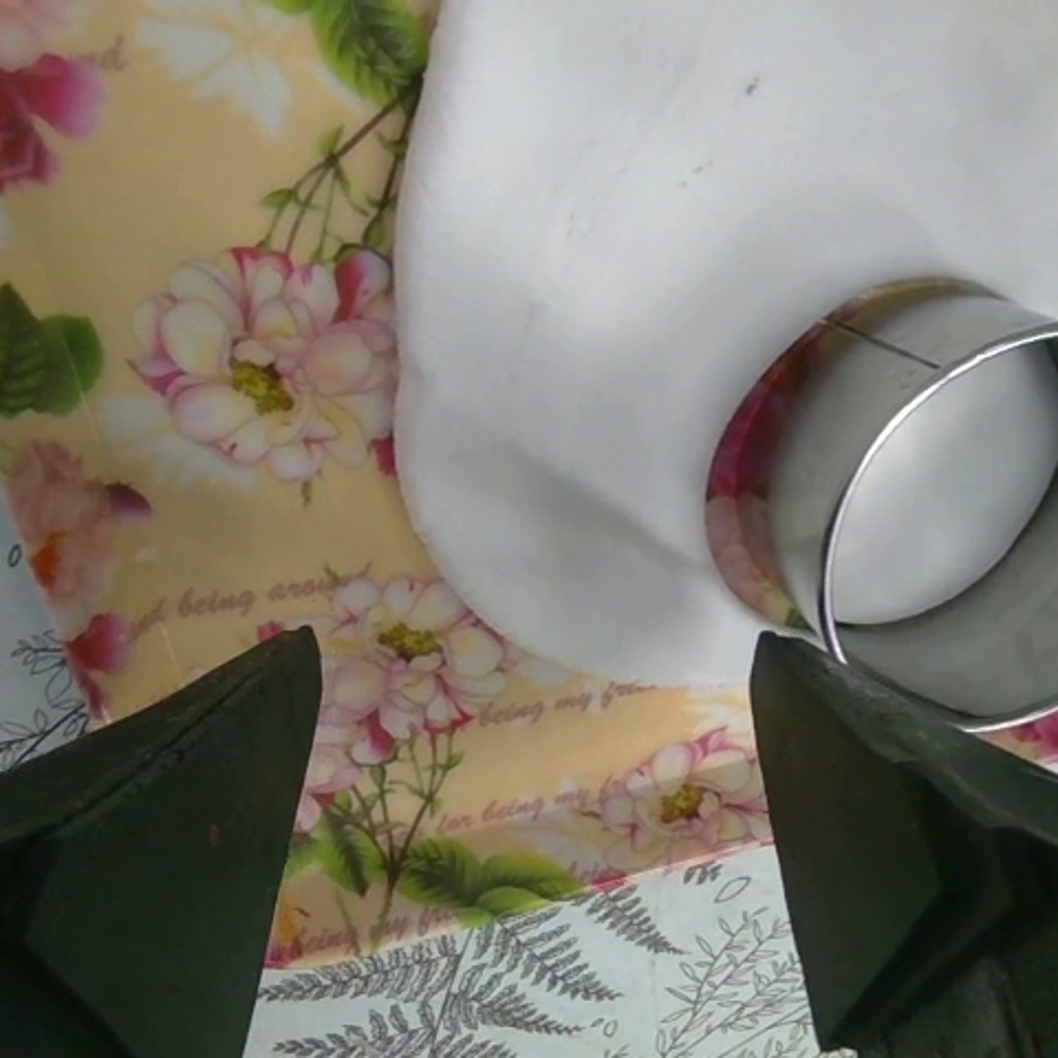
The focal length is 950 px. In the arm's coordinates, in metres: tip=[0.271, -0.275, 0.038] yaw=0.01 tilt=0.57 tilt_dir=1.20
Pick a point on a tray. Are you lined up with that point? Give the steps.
Tray: pixel (137, 148)
Where the gripper would land: (516, 619)
Offset right in the picture ≈ -0.052 m
Offset up in the picture ≈ 0.075 m
Picture right, in the arm's axes = (cos(yaw), sin(yaw)) = (cos(0.01), sin(0.01)) = (1.000, 0.010)
Picture up, in the arm's axes = (-sin(yaw), cos(yaw)) = (-0.010, 1.000)
Move = offset right × picture right + offset up × picture up = -0.052 × (1.000, 0.010) + 0.075 × (-0.010, 1.000) = (-0.053, 0.074) m
Goal = tip + move = (0.271, -0.275) + (-0.053, 0.074) = (0.218, -0.201) m
Distance to move = √((-0.053)² + 0.074²) = 0.091 m
Lined up (within 0.02 m)? 0.091 ≥ 0.02, so no
